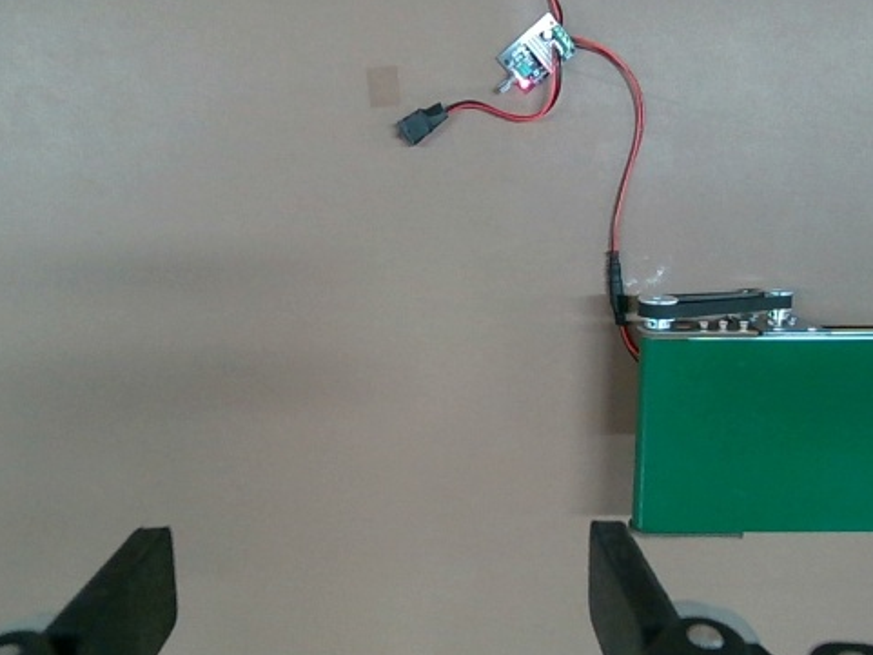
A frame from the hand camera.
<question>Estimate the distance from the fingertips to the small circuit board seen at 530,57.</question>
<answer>433 mm</answer>
